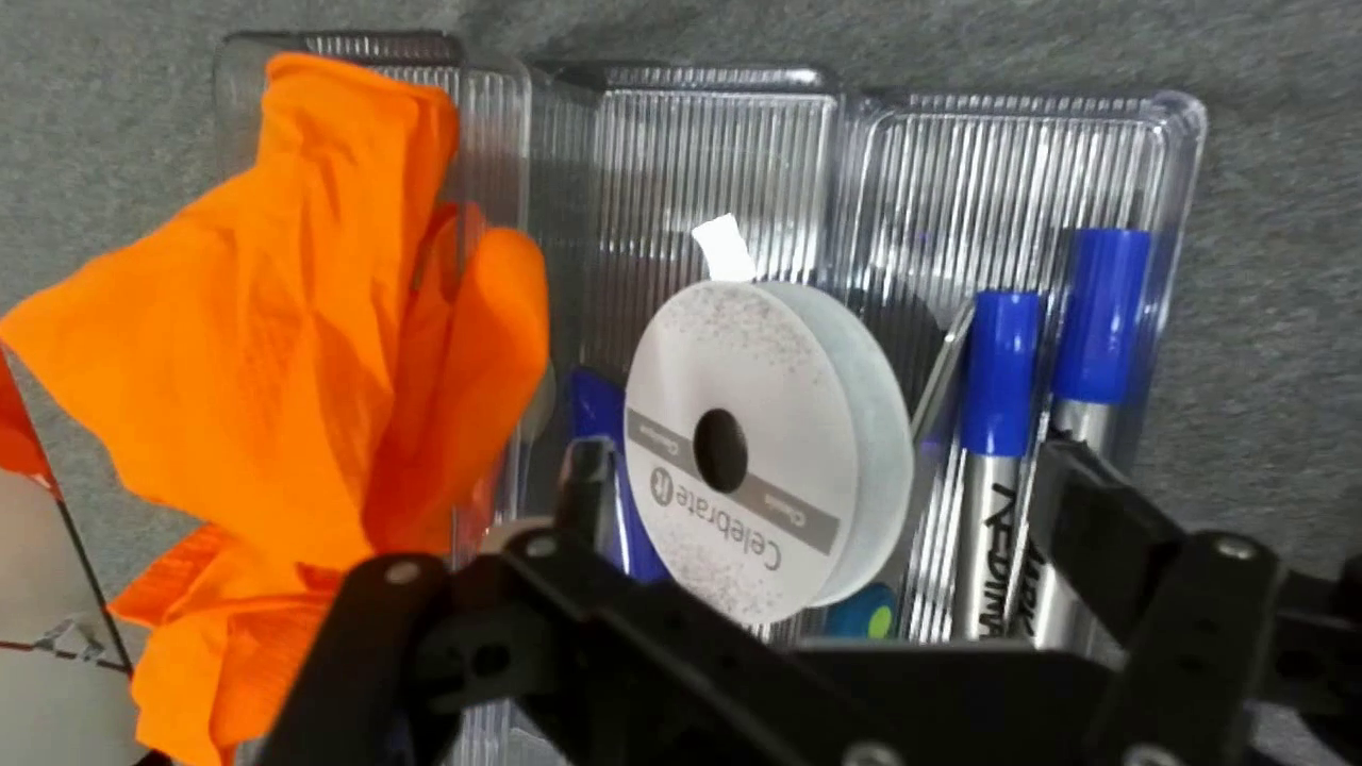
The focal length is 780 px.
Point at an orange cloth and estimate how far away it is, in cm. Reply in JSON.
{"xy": [300, 395], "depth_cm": 14.5}
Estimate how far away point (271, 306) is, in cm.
15.4
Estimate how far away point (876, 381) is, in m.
0.163
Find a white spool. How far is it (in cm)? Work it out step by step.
Position in the image: (759, 352)
Edges: (765, 622), (771, 283)
Size in the image = √((771 - 765)² + (622 - 283)²) = 339 px
Real size ≈ 7.4 cm
Distance from the camera = focal length × real size / size in the image = 780 × 7.4 / 339 = 17.0 cm
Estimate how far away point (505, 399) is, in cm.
17.0
